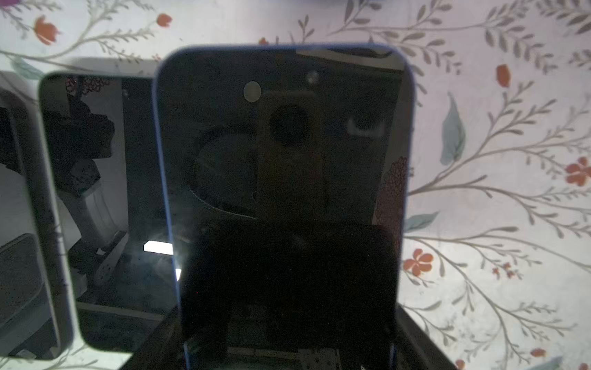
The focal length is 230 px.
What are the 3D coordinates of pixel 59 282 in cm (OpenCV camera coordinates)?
(-13.8, 5.3, 13.4)

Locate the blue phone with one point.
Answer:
(284, 155)

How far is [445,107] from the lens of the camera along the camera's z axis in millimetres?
114

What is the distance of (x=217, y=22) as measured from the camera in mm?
105

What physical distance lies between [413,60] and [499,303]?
0.449 feet

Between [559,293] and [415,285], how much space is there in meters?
0.08

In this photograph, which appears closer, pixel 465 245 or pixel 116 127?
pixel 116 127

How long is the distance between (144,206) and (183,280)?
0.214ft

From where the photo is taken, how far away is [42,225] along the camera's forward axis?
0.12 m

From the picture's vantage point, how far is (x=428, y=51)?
0.11 metres

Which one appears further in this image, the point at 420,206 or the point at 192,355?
the point at 420,206

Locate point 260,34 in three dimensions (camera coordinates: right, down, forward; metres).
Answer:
(-0.016, -0.067, 0.107)

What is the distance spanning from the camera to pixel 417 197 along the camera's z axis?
125 mm

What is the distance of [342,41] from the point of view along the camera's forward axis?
0.11 m

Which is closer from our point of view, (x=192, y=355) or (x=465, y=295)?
(x=192, y=355)

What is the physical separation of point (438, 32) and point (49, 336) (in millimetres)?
262

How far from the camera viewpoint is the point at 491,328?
14.3 centimetres

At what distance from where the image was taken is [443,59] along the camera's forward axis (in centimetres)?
10.9
